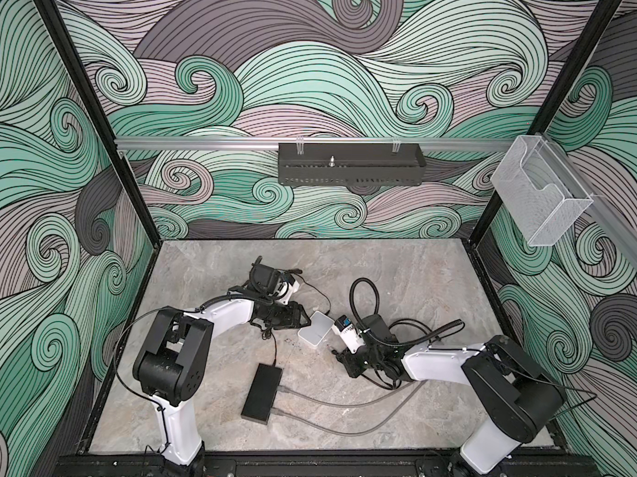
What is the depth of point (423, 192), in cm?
114.4
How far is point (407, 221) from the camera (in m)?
1.231
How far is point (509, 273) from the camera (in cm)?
109.6
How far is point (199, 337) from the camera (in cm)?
51.2
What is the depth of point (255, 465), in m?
0.775
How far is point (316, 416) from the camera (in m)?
0.841
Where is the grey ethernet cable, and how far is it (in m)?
(284, 389), 0.873 m
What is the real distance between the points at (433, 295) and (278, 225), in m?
0.592
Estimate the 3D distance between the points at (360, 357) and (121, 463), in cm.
60.9
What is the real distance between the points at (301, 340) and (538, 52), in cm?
95.1
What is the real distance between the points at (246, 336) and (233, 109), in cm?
64.8
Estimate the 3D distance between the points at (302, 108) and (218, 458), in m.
0.922
